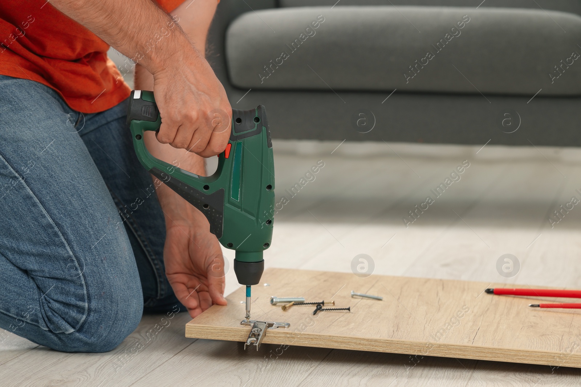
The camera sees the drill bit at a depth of 110.9 centimetres.
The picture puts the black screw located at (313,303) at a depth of 118.5 centimetres.
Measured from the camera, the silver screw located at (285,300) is 118.6 centimetres away.
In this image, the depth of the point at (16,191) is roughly 108.7 centimetres.
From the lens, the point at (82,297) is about 109.9 centimetres away.
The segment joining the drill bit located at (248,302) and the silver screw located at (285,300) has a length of 9.0 centimetres.
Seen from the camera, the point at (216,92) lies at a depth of 105.4 centimetres.
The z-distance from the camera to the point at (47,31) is 118.7 centimetres.
